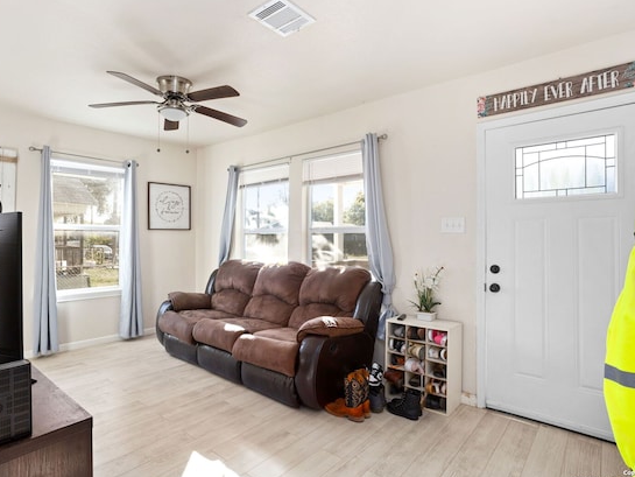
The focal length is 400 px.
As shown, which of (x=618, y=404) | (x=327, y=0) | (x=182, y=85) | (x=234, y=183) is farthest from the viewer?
(x=234, y=183)

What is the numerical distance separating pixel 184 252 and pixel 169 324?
1.70 meters

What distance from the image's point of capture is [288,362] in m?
2.87

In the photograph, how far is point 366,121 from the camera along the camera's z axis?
149 inches

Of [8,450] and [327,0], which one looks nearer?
[8,450]

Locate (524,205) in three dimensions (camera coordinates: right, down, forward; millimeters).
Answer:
(1491, -237, 2925)

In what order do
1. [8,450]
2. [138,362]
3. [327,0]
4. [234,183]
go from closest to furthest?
[8,450], [327,0], [138,362], [234,183]

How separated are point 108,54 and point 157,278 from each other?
3126 mm

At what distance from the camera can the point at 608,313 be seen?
2610mm

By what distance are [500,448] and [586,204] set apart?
65.3 inches

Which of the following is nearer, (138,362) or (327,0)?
(327,0)

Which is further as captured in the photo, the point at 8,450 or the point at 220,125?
the point at 220,125

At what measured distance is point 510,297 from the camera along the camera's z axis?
2982 millimetres

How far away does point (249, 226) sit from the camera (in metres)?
5.05

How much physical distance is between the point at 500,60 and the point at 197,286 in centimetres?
454

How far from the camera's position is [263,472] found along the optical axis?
86.3 inches

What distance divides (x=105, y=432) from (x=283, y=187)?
9.74 ft

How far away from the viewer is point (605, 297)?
263 cm

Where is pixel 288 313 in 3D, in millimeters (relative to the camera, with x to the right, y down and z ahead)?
(-287, 720, 3828)

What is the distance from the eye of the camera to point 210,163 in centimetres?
548

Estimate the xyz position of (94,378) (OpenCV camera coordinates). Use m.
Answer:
(-2.00, 1.25, 3.47)

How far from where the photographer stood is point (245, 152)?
16.3ft

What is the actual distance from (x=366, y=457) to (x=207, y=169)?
14.1ft
